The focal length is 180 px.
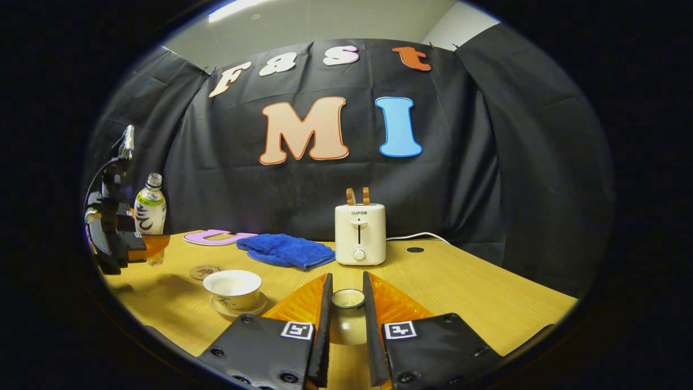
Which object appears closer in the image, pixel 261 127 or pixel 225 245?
pixel 225 245

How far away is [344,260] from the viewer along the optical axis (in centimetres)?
43.7

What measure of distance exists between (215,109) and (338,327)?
1.260m

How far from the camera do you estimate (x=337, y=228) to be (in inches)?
18.14

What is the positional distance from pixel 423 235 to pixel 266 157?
2.552ft

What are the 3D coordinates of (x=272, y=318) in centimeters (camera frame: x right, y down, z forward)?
(-3.8, 7.2, 6.5)

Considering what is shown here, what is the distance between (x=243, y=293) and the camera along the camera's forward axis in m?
0.170

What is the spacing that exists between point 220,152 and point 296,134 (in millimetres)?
469

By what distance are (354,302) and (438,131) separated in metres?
0.775

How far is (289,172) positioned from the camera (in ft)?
2.370

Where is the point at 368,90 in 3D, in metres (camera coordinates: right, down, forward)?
(0.096, -0.535, 0.676)

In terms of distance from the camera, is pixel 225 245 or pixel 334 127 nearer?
pixel 225 245

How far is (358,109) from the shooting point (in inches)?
26.77

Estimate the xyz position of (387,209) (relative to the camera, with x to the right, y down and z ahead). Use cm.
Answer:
(16.3, 6.6, 68.2)

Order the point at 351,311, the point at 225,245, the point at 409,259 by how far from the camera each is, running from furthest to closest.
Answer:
the point at 225,245, the point at 409,259, the point at 351,311

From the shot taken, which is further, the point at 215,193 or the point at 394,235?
the point at 215,193

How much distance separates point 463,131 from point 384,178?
447mm

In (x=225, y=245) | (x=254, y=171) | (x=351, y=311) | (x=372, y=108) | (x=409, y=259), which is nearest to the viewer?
(x=351, y=311)

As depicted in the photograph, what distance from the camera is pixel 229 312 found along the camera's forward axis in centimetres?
15.6

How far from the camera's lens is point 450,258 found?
1.372ft

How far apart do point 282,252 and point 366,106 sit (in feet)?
2.316

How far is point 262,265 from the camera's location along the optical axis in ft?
1.343

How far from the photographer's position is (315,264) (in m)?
0.431
